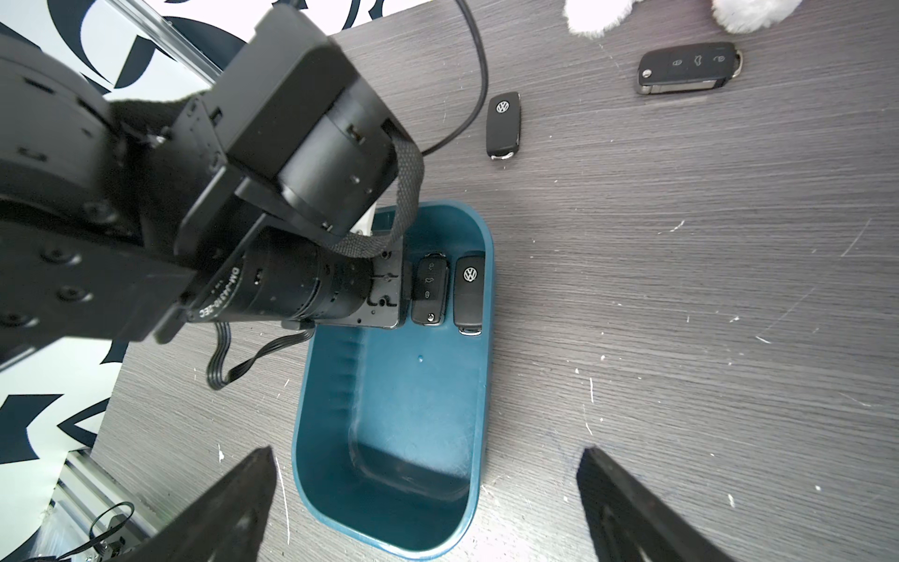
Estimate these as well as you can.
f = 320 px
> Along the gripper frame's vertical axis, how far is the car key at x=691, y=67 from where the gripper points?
Up 12.0 cm.
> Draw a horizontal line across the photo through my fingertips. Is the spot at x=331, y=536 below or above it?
Below.
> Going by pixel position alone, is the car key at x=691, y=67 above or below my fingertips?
Above.
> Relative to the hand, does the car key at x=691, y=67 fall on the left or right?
Right.
